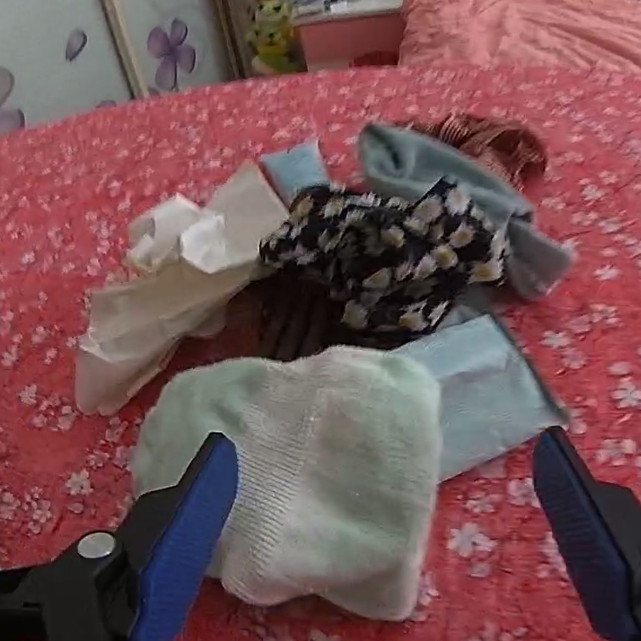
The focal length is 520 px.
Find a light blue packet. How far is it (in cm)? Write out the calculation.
Location: (475, 381)
Endpoints: (447, 326), (505, 452)
Apparent size = √((505 - 447)² + (452 - 326)²) = 139 px
Real size ≈ 4.7 cm
Distance = focal length · real size / apparent size = 520 · 4.7 / 139 = 17.6 cm
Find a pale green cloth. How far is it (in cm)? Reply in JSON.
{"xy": [323, 466], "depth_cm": 13.4}
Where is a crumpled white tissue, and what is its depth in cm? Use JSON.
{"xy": [170, 279], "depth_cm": 17.3}
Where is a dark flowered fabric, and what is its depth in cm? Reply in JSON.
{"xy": [390, 245], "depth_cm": 16.1}
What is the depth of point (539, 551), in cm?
14.1
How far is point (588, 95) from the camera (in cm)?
35.7
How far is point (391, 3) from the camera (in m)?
1.683
